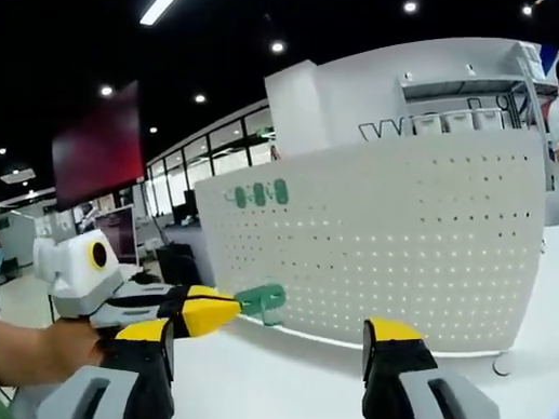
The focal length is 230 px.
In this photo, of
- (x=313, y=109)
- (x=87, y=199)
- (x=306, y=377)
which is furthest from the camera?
(x=313, y=109)

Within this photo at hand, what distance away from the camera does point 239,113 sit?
412.9 cm

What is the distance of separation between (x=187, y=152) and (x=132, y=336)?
562.8 cm

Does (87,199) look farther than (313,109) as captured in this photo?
No

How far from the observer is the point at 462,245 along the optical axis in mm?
244

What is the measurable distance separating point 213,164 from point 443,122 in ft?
14.23

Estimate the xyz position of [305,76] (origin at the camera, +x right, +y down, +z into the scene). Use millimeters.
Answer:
(338, -1664, 2491)

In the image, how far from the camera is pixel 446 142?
9.26 inches

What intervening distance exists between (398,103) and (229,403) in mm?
2886

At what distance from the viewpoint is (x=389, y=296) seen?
0.32 m

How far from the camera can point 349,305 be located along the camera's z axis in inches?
14.49

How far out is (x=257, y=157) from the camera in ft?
13.39

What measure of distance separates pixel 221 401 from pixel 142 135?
0.72 meters

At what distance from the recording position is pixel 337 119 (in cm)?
266.1

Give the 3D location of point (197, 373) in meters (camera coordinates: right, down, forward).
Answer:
(-0.161, 0.327, 0.349)

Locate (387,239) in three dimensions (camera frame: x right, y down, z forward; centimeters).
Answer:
(16.1, 4.3, 31.2)

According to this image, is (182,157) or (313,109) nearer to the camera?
(313,109)

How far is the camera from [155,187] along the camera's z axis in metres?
5.31

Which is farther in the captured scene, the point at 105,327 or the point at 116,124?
the point at 116,124

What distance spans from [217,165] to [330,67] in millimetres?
3094

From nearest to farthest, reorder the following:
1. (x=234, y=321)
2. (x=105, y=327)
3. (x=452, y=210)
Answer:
1. (x=105, y=327)
2. (x=452, y=210)
3. (x=234, y=321)

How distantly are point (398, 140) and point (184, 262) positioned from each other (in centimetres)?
262.0

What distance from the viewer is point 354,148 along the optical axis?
1.032 ft
